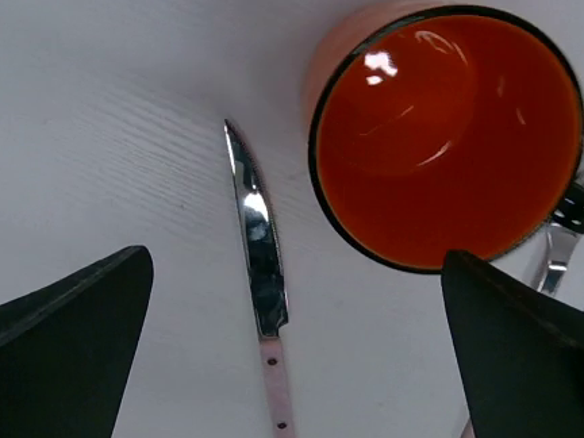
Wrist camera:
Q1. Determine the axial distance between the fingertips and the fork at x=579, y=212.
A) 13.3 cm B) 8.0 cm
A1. B

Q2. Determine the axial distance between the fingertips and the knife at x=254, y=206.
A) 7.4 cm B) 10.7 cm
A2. A

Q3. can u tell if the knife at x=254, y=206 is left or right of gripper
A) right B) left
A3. B

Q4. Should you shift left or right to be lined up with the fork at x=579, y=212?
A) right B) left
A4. A

